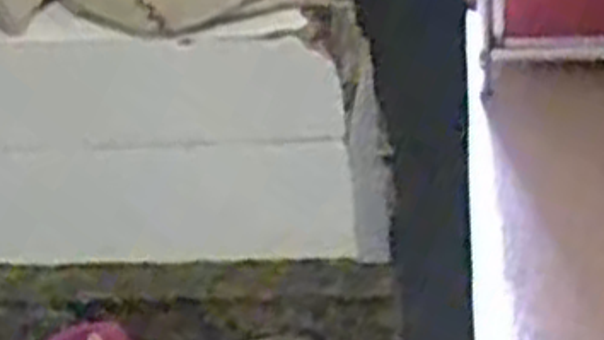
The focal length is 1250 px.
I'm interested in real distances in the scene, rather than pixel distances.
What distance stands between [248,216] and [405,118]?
23.7cm

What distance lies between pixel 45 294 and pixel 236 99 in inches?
6.87

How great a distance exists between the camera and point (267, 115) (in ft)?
2.283

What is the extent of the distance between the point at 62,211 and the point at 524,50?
1.592 meters

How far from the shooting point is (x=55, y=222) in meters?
0.760

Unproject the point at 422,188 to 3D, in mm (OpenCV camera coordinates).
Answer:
(95, 15, 987)

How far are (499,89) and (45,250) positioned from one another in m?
1.543

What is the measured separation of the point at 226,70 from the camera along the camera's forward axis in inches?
26.69

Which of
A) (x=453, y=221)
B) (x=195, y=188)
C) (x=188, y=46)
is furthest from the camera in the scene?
(x=453, y=221)

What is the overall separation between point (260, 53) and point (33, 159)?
16.1 cm

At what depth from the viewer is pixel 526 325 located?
1.880m

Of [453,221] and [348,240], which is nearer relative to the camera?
[348,240]

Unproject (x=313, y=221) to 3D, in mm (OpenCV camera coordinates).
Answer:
(7, 30, 745)

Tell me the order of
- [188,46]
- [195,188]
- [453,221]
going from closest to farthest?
1. [188,46]
2. [195,188]
3. [453,221]

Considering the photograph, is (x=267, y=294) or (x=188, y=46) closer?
(x=188, y=46)

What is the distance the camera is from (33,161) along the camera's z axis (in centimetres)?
73.7

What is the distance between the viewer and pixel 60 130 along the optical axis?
722mm

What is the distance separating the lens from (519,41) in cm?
223.2

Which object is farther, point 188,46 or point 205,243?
point 205,243

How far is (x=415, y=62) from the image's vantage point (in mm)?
893

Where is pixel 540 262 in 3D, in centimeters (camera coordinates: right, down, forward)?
(37.9, 14.7, 196.8)

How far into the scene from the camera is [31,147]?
28.76 inches

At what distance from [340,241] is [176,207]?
0.099 metres
